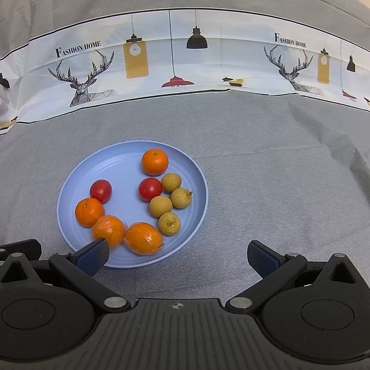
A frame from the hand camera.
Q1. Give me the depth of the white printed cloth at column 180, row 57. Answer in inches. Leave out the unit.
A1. 20.5

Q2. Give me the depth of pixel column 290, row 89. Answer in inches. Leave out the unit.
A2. 20.6

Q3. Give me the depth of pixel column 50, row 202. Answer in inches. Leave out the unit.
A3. 11.1

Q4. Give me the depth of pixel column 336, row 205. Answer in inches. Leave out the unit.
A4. 11.1

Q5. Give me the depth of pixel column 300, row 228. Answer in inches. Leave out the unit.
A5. 10.2

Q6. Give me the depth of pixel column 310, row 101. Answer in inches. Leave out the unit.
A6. 19.0

